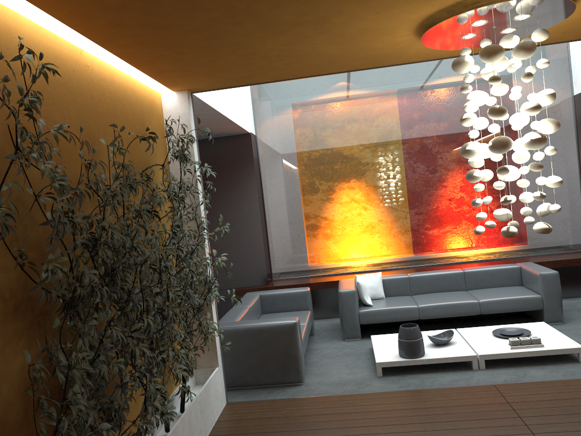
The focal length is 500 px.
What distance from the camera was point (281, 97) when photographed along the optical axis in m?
8.22

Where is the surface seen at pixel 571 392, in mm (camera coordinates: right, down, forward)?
(2379, 1471, 4257)

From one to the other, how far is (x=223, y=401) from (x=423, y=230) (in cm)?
459

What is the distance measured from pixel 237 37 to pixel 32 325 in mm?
2155

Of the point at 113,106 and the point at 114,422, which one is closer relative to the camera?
the point at 114,422

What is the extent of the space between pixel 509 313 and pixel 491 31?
458cm

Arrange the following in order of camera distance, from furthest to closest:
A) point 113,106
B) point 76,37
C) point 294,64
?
1. point 76,37
2. point 294,64
3. point 113,106

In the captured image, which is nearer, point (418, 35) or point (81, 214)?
point (81, 214)

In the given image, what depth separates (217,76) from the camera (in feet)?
14.1

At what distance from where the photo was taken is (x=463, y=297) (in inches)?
257

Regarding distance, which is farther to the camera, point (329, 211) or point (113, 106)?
point (329, 211)

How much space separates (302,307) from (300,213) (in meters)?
1.92

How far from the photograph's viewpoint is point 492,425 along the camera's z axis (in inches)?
151

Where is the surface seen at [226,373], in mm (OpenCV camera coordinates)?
(-658, 1599, 5184)

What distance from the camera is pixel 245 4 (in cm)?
284

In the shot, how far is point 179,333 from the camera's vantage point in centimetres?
341

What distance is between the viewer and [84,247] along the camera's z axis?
2.64 metres

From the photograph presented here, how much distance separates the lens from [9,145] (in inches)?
96.1

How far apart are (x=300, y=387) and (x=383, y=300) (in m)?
2.21

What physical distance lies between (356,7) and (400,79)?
522cm

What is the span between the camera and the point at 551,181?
11.2ft

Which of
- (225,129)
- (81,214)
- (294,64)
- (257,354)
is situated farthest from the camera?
(225,129)

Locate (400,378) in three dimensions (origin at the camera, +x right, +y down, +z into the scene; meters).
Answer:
(1.10, 1.60, 5.02)
